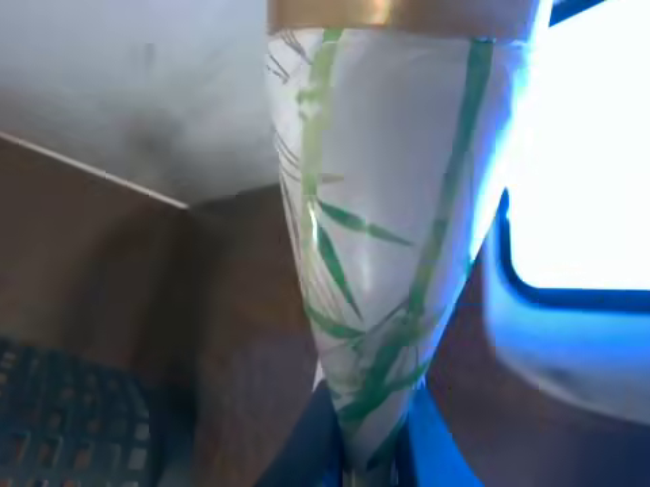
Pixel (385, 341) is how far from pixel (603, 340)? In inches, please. 3.1
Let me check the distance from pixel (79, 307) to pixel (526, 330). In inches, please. 28.2
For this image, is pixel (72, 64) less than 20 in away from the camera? yes
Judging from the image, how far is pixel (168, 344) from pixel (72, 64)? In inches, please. 14.9
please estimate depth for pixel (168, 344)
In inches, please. 24.8
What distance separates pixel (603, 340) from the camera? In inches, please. 4.2
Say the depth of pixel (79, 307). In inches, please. 27.4
